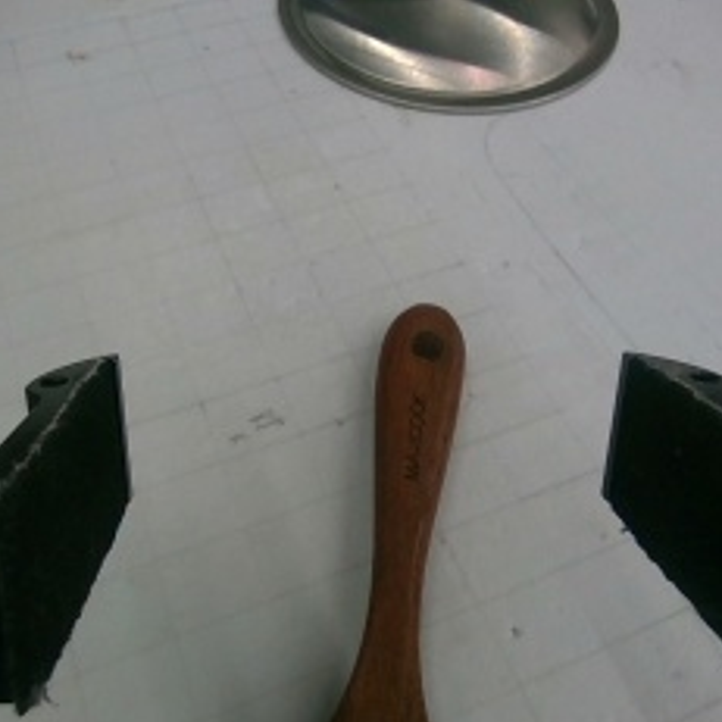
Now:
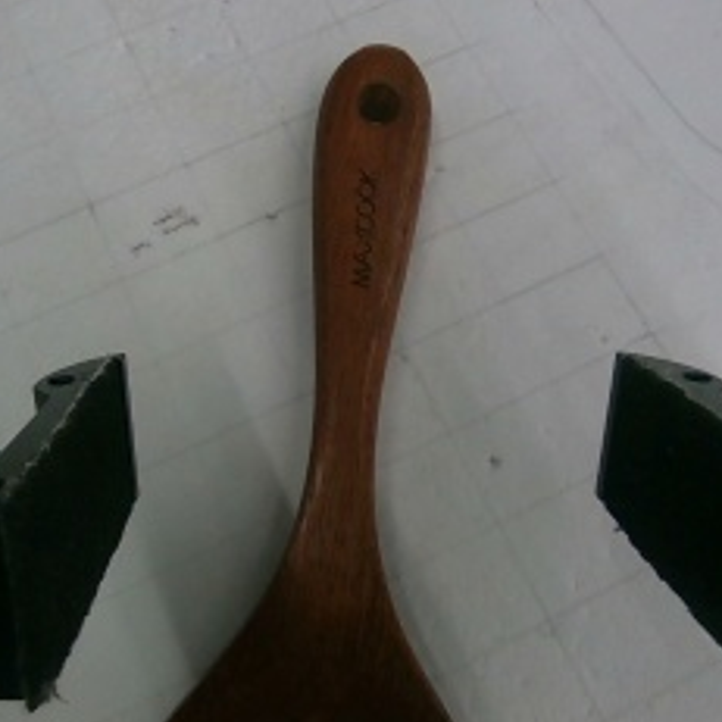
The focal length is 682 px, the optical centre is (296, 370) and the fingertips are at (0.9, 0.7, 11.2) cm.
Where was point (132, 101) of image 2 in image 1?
[238, 329]
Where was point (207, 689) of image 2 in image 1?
out of view
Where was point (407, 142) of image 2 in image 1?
[448, 374]
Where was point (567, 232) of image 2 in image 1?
[570, 449]
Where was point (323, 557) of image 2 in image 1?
[378, 695]
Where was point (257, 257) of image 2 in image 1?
[328, 452]
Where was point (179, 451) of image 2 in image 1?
[257, 603]
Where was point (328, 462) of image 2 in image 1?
[385, 615]
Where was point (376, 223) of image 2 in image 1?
[424, 433]
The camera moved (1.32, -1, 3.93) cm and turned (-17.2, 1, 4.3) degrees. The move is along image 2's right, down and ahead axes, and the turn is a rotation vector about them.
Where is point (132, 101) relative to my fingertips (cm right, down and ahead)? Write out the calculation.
Match in image 1: (238, 329)
Lens distortion: small
Corrected for the turn = (238, 329) rotated by (17.2, -1, -4.3) degrees = (211, 118)
Disparity in x = 211 - 132 = 79 px
Pixels from centre = 211 - 296 = -85 px
Depth = (focal length · move right - pixels from centre · move ahead) / disparity = (682 · 1.32 - (-85) · 3.93) / 79 = (900.24 - (-334.05)) / 79 = 1234.29 / 79 = 15.6 cm
Right of the camera = (x - centre x) · depth / focal length = (132 - 296) · 15.6 / 682 = -3.8 cm
Down from the camera = (y - centre y) · depth / focal length = (101 - 370) · 15.6 / 682 = -6.2 cm
Offset = (right, down, depth) - fingertips = (-3.8, -6.2, 15.6) - (0.9, 0.7, 11.2) = (-4.7, -6.9, 4.4) cm
If I closed now, would that point be between the fingertips? no
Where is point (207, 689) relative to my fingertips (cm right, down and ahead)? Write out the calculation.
Match in image 1: out of view, so can't triangulate
Depth by eye ≈ 11.2 cm
Right of the camera = (x - centre x) · depth / focal length = (207 - 296) · 11.2 / 682 = -1.5 cm
Down from the camera = (y - centre y) · depth / focal length = (689 - 370) · 11.2 / 682 = 5.2 cm
Offset = (right, down, depth) - fingertips = (-1.5, 5.2, 11.2) - (0.9, 0.7, 11.2) = (-2.4, 4.5, 0.0) cm
If I closed now, would that point be between the fingertips? no
